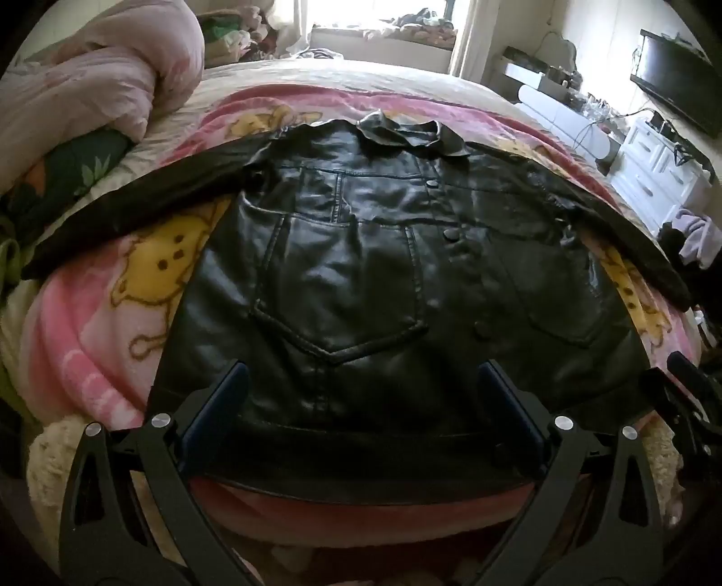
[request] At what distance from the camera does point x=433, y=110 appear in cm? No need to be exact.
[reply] Point x=433, y=110 sits about 61 cm away.
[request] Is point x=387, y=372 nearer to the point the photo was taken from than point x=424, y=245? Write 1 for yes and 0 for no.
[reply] 1
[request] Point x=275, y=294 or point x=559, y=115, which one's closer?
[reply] Point x=275, y=294 is closer.
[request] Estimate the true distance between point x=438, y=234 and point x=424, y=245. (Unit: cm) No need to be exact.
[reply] I'd say 3 cm.
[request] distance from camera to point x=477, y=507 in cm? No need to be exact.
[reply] 13 cm.
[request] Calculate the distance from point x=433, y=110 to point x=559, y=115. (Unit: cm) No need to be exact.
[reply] Looks like 160 cm.
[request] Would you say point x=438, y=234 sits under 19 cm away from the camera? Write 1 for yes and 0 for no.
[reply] 0
